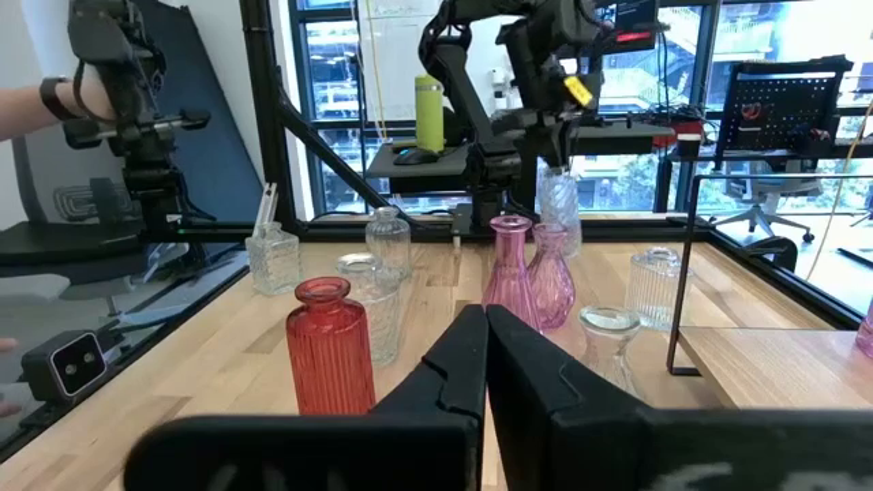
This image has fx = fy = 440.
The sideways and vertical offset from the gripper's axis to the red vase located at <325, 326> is 86 millimeters to the left and 86 millimeters down.
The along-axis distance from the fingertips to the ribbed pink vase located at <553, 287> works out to 329 millimeters.
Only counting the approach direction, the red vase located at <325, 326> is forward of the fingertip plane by 142 millimeters.
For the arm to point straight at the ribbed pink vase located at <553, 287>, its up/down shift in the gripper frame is 149 millimeters down.
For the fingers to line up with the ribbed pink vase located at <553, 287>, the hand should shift 101 millimeters to the right.
